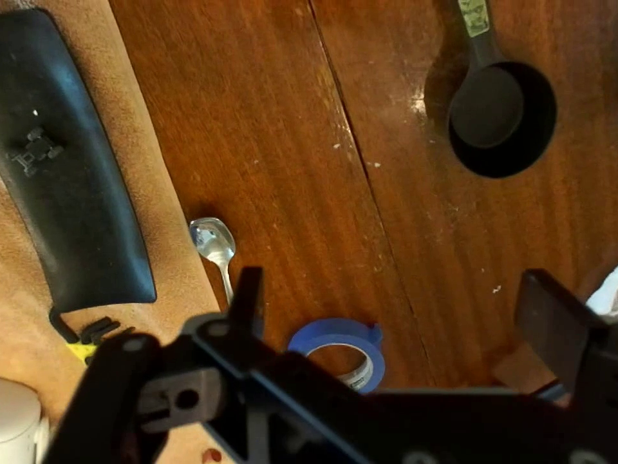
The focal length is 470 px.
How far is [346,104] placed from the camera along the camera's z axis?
390mm

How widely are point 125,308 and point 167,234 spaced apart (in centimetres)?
10.2

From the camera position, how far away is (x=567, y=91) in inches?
15.32

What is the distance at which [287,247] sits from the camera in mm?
463

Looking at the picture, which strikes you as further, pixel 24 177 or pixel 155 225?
pixel 155 225

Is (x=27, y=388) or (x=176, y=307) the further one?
(x=27, y=388)

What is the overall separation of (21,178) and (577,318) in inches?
16.40

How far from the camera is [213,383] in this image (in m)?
0.113

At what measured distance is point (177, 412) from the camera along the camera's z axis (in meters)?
0.113

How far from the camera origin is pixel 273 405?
0.290ft

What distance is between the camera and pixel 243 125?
15.64 inches

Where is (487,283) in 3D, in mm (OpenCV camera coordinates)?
(185, 53, 494)

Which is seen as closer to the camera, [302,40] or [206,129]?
[302,40]

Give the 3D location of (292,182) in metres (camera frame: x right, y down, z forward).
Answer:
(-0.015, -0.045, 0.426)

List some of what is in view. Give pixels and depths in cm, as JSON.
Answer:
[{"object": "blue tape roll", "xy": [335, 332], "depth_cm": 49.8}, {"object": "silver spoon", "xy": [214, 241], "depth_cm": 43.6}, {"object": "black curved tray", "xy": [46, 162], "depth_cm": 39.0}]

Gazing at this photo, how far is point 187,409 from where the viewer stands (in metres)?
0.113

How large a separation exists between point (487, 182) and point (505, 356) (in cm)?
23.3

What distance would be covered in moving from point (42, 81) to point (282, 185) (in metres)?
0.204
